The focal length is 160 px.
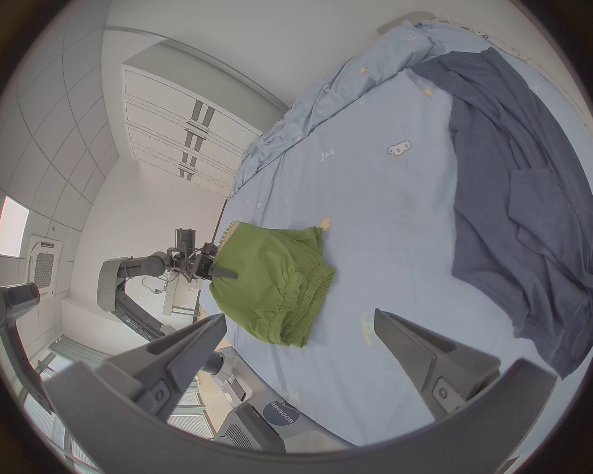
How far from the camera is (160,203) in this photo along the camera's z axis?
234.8 centimetres

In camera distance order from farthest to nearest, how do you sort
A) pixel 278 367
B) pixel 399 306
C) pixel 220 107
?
pixel 220 107, pixel 278 367, pixel 399 306

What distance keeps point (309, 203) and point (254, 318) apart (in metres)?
0.32

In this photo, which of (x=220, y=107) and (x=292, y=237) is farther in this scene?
(x=220, y=107)

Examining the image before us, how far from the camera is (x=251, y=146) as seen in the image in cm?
123.2

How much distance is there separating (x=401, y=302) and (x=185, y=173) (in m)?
2.67

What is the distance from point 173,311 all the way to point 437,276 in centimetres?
395.5

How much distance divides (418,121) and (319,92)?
500 mm

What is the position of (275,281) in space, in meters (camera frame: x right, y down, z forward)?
(-0.042, 0.093, 0.331)

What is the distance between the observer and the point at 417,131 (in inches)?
9.57

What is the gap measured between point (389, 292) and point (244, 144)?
5.522ft

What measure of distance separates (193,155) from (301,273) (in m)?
2.06

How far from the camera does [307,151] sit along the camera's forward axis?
0.56m

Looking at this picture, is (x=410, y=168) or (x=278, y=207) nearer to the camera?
(x=410, y=168)

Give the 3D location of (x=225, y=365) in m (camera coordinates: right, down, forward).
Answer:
(-0.234, 0.426, 0.418)

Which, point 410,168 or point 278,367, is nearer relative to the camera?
point 410,168

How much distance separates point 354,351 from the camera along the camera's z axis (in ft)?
0.72

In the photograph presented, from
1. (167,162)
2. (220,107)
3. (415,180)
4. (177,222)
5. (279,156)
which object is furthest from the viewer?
(177,222)

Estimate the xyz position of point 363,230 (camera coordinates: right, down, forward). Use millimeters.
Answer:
(128, -13, 286)

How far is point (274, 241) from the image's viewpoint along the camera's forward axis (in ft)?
1.14

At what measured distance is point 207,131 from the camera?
1253mm

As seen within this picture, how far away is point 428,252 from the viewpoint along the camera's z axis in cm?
18.8

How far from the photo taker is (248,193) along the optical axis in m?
0.95
